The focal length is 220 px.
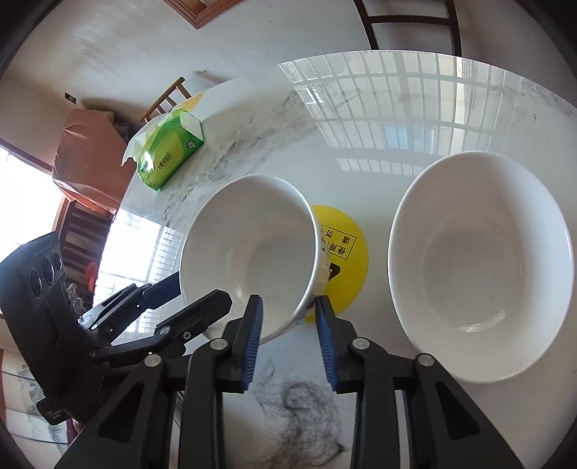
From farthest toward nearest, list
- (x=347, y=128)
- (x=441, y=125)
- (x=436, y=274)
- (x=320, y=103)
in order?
(x=320, y=103) > (x=347, y=128) > (x=441, y=125) > (x=436, y=274)

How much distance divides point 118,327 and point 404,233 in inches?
8.00

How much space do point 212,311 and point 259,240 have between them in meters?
0.079

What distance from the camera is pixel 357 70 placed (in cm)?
21.7

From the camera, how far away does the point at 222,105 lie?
348 millimetres

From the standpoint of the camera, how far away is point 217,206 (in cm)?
17.1

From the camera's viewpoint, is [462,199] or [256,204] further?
[256,204]

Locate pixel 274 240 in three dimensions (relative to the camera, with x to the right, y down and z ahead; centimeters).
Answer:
(-1.1, -0.4, 19.0)

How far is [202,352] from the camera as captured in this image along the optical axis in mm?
73

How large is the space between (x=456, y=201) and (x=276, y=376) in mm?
185

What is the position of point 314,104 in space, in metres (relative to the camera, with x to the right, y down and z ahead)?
(0.032, -0.172, 0.232)

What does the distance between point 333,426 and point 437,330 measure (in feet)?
0.352

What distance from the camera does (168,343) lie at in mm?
99

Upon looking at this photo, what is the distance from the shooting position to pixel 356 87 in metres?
0.209

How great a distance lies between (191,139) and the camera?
309 millimetres

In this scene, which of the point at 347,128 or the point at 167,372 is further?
the point at 347,128

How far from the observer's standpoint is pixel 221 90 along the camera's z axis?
38.0cm

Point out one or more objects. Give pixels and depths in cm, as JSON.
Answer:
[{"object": "smaller bowl", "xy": [252, 252], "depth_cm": 19.7}]
